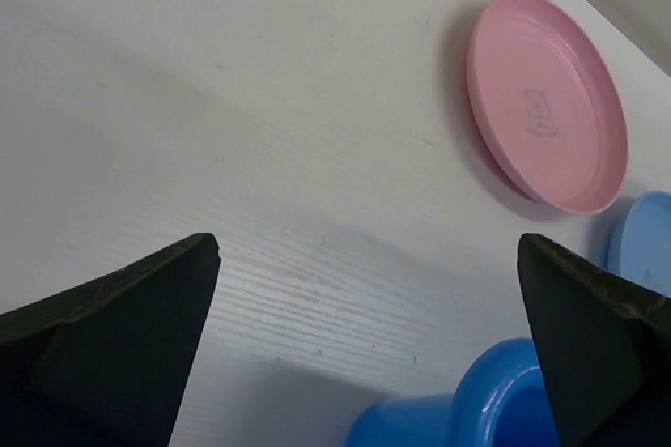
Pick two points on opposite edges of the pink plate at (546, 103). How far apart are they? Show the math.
True size ≈ 19.7 cm
Edges: (494, 2), (599, 211)
Apparent size = √((599 − 494)² + (211 − 2)²) = 234 px
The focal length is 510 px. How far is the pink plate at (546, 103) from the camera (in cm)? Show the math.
Depth = focal length × true size / apparent size = 510 × 19.7 / 234 = 42.9 cm
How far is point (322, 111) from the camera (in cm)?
31.9
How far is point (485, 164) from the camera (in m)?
0.40
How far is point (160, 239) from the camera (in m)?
0.25
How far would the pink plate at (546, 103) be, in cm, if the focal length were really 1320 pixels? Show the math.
Depth = focal length × true size / apparent size = 1320 × 19.7 / 234 = 111.1 cm
